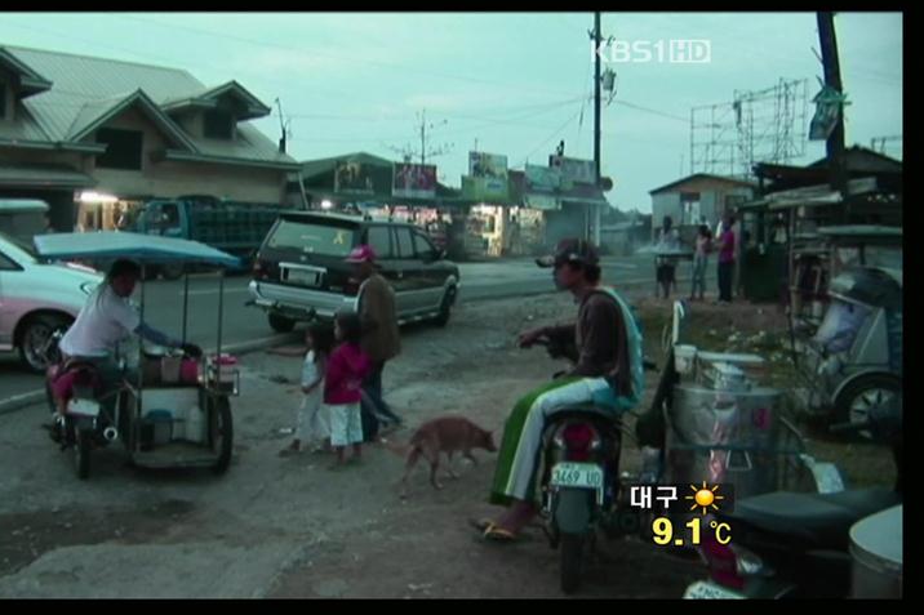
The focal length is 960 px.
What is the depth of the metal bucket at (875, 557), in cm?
302.3
